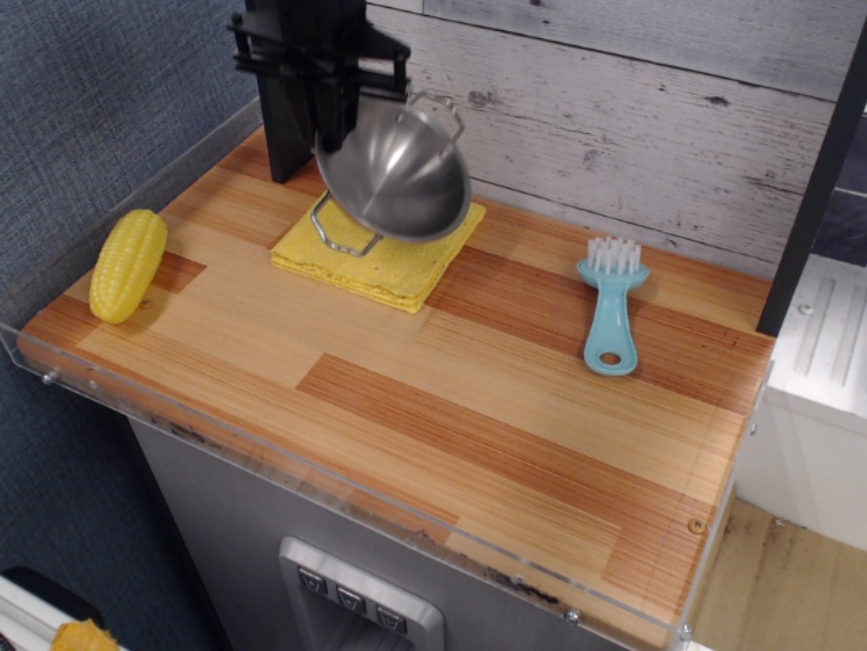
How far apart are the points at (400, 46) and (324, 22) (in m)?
0.040
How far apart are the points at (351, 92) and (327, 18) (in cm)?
4.6
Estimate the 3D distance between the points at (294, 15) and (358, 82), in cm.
4.7
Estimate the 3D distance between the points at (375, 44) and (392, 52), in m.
0.012
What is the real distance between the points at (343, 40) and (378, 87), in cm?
3.0
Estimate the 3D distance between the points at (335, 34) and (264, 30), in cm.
4.2
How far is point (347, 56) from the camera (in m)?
0.421
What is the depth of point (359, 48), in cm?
42.2
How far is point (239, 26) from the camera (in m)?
0.438
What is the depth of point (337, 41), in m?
0.425
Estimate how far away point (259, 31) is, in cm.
43.4
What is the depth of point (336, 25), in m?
0.419
